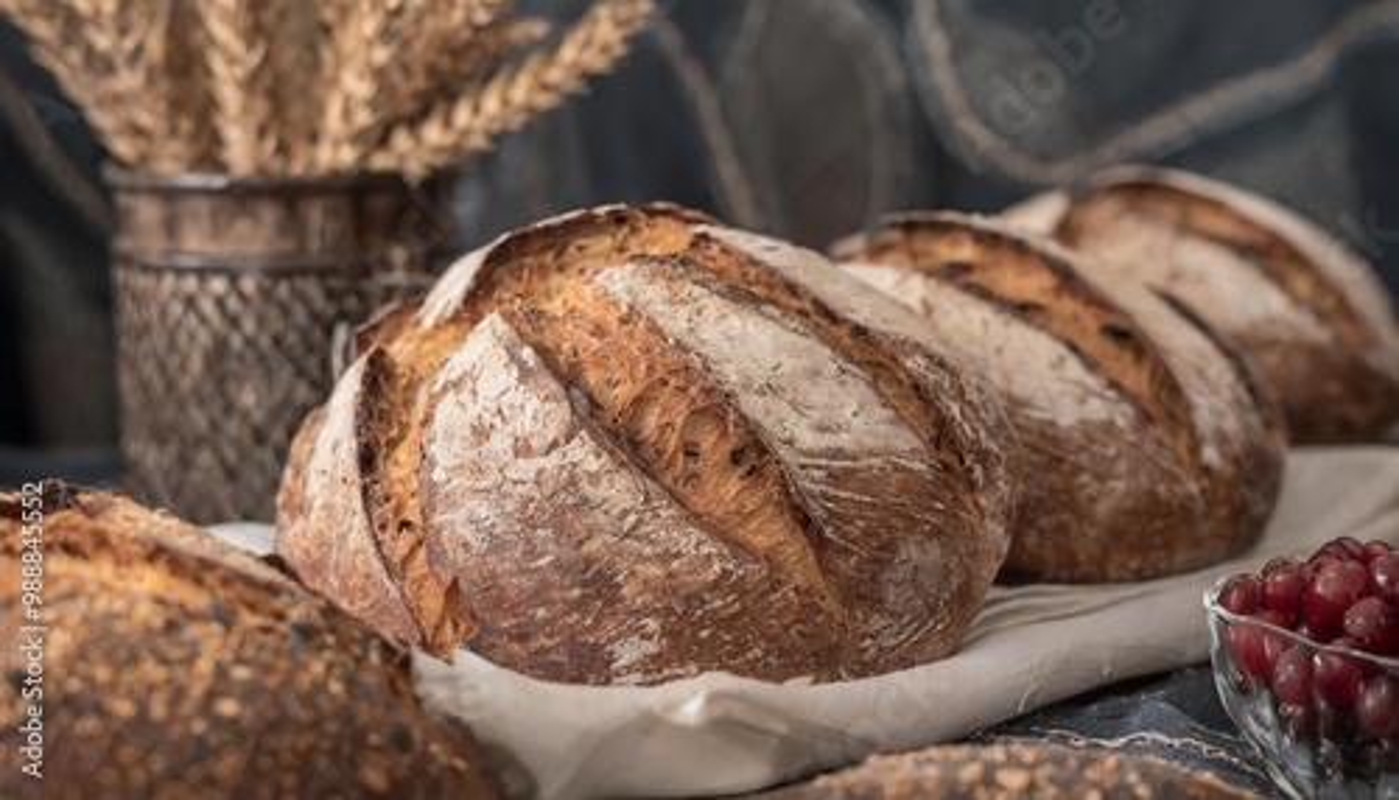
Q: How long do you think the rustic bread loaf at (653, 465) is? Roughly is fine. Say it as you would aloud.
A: Twenty-three centimetres.
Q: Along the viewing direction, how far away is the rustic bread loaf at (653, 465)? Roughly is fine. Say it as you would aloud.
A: Ninety-two centimetres.
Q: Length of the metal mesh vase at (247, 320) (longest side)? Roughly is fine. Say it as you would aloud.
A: Fifteen centimetres.
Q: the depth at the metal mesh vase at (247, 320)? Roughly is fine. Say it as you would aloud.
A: One hundred fifteen centimetres.
